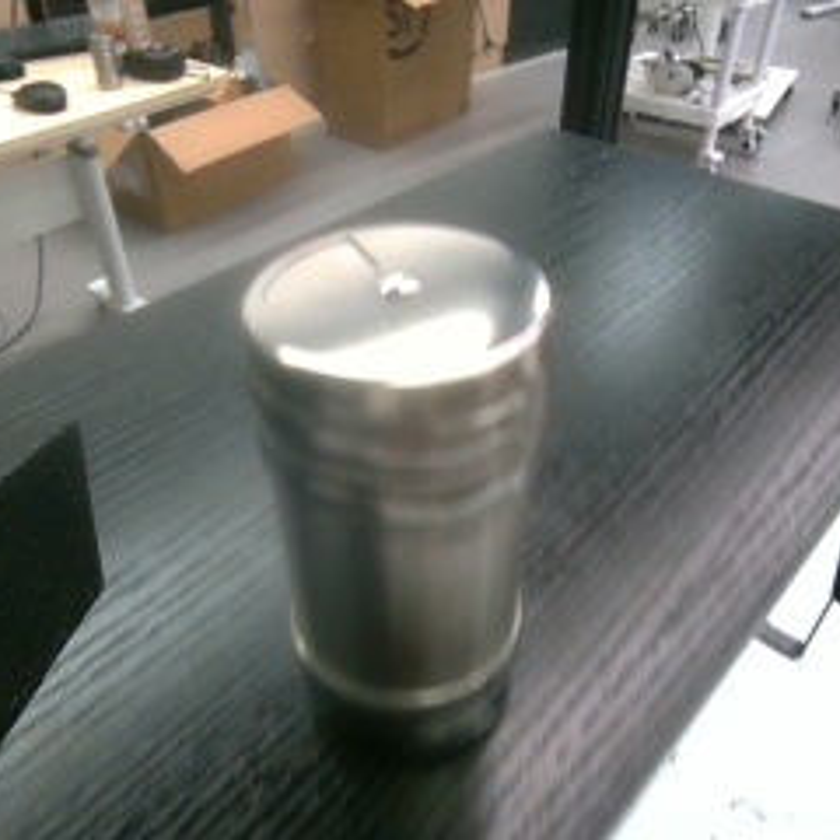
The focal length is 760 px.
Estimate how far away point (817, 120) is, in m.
2.786
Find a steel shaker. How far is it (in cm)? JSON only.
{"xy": [397, 481], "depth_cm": 9.1}
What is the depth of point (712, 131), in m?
2.360
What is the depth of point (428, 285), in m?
0.097
